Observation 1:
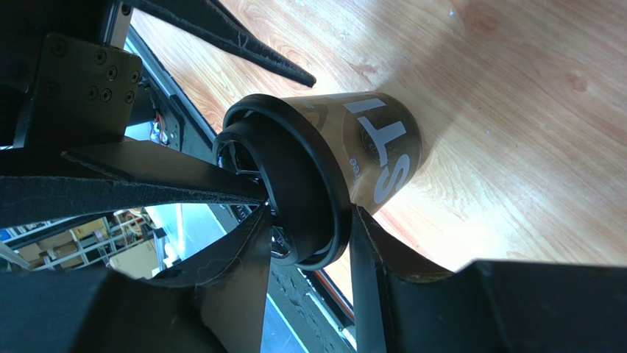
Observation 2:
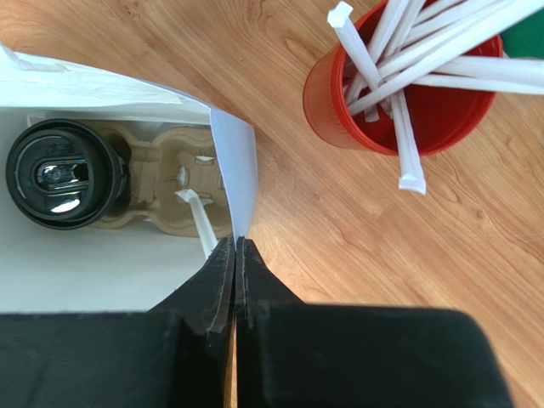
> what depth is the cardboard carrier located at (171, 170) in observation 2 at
34.7 centimeters
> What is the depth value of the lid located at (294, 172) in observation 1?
13.7 centimeters
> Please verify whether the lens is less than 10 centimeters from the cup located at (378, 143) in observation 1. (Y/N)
N
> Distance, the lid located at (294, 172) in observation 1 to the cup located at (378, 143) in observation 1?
5.9 centimeters
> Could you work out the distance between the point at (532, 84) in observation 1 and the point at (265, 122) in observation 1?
12.3 centimeters
